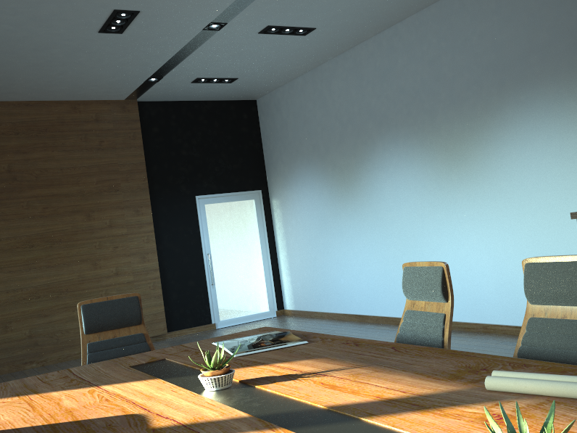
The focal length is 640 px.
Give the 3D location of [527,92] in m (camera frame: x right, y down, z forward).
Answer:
(2.34, -1.21, 6.31)

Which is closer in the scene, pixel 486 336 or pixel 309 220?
pixel 486 336

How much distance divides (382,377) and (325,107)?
23.9 ft

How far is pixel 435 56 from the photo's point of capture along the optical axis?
24.0 feet

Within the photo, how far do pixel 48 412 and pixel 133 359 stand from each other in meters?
1.00

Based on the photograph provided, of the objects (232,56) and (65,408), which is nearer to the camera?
(65,408)

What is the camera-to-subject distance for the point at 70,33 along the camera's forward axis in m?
6.63

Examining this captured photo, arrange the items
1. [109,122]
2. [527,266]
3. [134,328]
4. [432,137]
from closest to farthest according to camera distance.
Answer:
1. [527,266]
2. [134,328]
3. [432,137]
4. [109,122]

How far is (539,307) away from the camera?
9.15 ft

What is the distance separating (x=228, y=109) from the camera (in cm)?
1076

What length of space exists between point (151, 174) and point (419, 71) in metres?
4.51

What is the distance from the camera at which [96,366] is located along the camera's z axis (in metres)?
3.40

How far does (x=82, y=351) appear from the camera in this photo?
389 centimetres

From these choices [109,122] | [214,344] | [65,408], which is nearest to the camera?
[65,408]

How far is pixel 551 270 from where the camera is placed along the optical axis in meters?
2.70

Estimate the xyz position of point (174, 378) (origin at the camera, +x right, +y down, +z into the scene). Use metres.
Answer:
(-0.51, 0.72, 2.83)

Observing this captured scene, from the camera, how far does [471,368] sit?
2298 millimetres

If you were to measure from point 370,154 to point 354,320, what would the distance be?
2.40 metres

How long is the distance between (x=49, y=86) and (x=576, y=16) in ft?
20.8

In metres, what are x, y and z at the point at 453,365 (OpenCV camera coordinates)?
(0.61, 0.55, 2.38)

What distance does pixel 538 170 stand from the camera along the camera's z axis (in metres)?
6.29

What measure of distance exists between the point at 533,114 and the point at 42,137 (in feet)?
21.4

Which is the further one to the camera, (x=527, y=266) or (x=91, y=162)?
(x=91, y=162)
